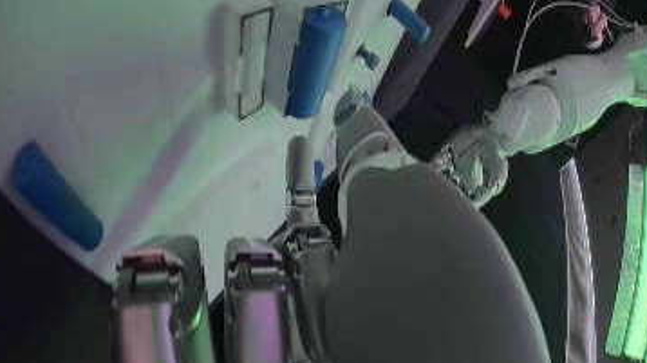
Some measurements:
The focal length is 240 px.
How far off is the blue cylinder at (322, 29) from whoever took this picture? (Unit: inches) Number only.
4.5
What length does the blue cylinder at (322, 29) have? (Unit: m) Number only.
0.062
